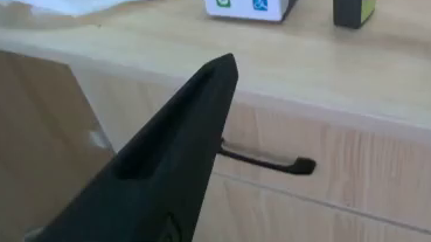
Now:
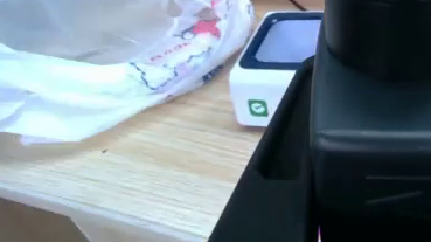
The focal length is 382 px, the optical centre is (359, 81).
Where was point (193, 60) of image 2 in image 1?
out of view
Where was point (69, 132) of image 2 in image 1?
[70, 9]
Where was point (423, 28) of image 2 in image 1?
moved
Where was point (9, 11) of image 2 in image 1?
out of view
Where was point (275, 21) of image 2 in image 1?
out of view
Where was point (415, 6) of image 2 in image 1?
moved
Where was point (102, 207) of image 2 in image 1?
[99, 57]
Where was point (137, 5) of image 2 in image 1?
out of view
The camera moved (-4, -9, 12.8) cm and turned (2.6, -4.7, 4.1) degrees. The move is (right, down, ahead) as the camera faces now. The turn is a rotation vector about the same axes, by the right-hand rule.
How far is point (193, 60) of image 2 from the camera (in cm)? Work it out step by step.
In image 1: out of view, so can't triangulate
Estimated depth ≈ 40.5 cm
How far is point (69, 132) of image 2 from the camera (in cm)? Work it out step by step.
In image 1: (70, 9)
Lens distortion: small
Corrected for the turn = (70, 9) rotated by (-2.6, 4.7, -4.1) degrees = (115, 49)
Parallax in y = 49 - 132 = -83 px
Pixels from centre = 49 - 81 = -32 px
Depth = (focal length * move down - pixels from centre * move ahead) / parallax = (382 * (-9) - (-32) * 12.8) / (-83) = (-3438 - (-409.6)) / (-83) = -3028.4 / (-83) = 36.5 cm
